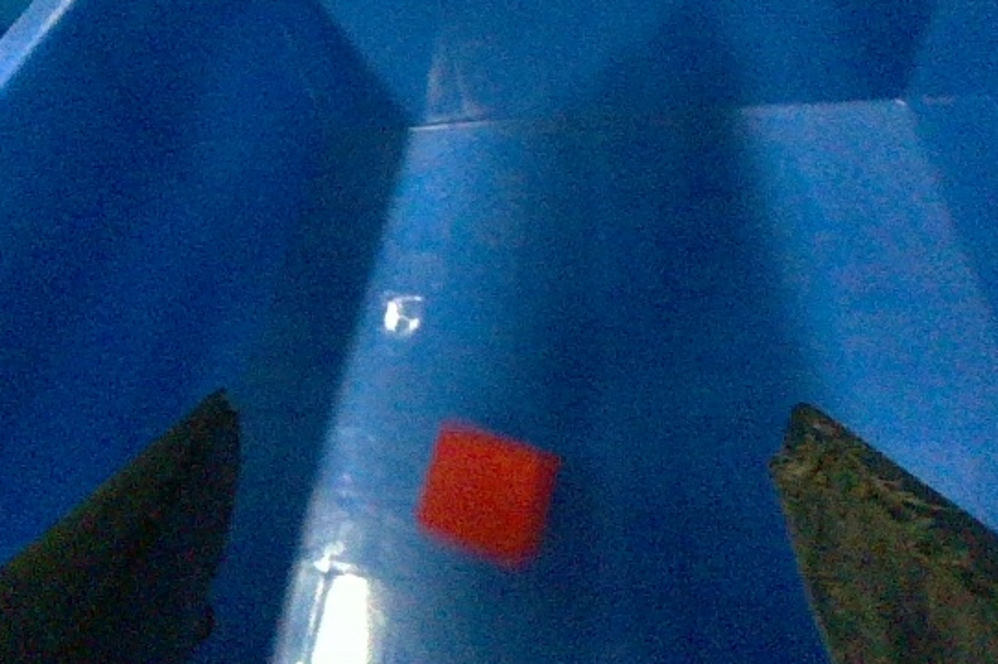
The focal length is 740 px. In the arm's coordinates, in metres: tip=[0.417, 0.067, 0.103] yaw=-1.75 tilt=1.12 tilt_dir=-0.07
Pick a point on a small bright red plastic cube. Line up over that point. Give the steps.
Small bright red plastic cube: at (489, 482)
Going straight down, the gripper lands at: (594, 612)
Gap right in the image ≈ -0.030 m
Gap up in the image ≈ 0.039 m
Image right, in the arm's axes = (cos(yaw), sin(yaw)) = (cos(-1.75), sin(-1.75)) = (-0.178, -0.984)
Image up, in the arm's axes = (-sin(yaw), cos(yaw)) = (0.984, -0.178)
Move = gap right × image right + gap up × image up = -0.030 × (-0.178, -0.984) + 0.039 × (0.984, -0.178) = (0.044, 0.023) m
Target = tip + move = (0.417, 0.067) + (0.044, 0.023) = (0.461, 0.090) m
Length of the move = √(0.044² + 0.023²) = 0.050 m
Lined up to begin with (within 0.02 m)? 0.050 ≥ 0.02, so no
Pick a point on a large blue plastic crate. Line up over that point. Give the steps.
Large blue plastic crate: at (620, 94)
Going straight down, the gripper lands at: (594, 612)
Gap right in the image ≈ 0.038 m
Gap up in the image ≈ 0.259 m
Image right, in the arm's axes = (cos(yaw), sin(yaw)) = (cos(-1.75), sin(-1.75)) = (-0.178, -0.984)
Image up, in the arm's axes = (-sin(yaw), cos(yaw)) = (0.984, -0.178)
Move = gap right × image right + gap up × image up = 0.038 × (-0.178, -0.984) + 0.259 × (0.984, -0.178) = (0.248, -0.083) m
Target = tip + move = (0.417, 0.067) + (0.248, -0.083) = (0.665, -0.016) m
Length of the move = √(0.248² + (-0.083)²) = 0.262 m
Lined up to begin with (within 0.02 m)? 0.262 ≥ 0.02, so no
